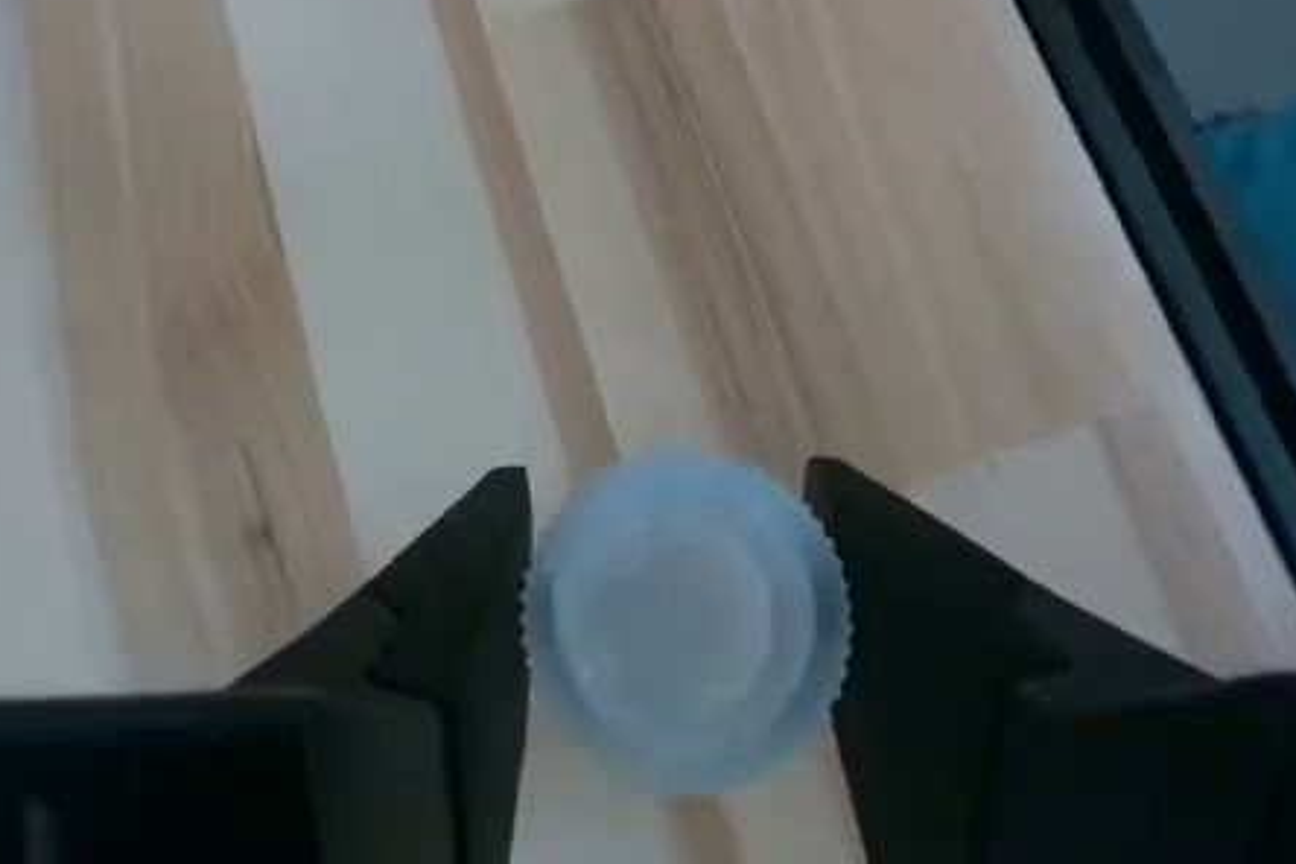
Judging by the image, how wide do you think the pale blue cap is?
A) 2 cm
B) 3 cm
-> B
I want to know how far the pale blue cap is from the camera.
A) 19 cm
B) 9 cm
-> B
